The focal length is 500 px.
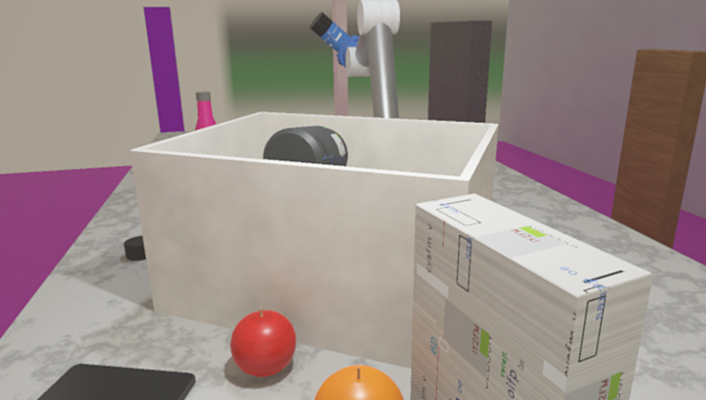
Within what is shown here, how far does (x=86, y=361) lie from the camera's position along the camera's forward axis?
0.57 meters

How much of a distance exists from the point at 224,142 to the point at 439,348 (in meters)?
0.48

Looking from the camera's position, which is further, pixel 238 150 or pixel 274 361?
pixel 238 150

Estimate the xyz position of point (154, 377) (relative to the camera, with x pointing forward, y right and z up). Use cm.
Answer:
(52.7, -20.9, -18.7)

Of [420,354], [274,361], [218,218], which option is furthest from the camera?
[218,218]

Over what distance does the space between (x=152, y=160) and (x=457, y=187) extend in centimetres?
35.8

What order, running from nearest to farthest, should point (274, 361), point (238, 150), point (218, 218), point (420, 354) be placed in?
1. point (420, 354)
2. point (274, 361)
3. point (218, 218)
4. point (238, 150)

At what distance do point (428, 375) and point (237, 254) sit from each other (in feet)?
0.87

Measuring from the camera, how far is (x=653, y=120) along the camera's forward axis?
155.2 centimetres

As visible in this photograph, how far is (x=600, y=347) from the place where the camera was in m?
0.29

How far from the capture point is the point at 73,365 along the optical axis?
1.843 ft

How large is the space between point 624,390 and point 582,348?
0.209 ft

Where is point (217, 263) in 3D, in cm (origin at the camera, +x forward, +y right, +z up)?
(59.9, -16.3, -7.6)

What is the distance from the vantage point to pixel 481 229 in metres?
0.36

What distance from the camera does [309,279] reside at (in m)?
0.56

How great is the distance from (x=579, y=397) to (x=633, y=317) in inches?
2.26

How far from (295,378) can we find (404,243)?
0.619 feet

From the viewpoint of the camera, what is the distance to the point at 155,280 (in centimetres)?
64.5

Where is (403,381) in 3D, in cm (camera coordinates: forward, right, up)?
(52.7, 5.3, -19.2)

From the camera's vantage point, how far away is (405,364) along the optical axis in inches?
21.53

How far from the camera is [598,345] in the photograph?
289 mm

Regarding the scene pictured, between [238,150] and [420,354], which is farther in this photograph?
[238,150]
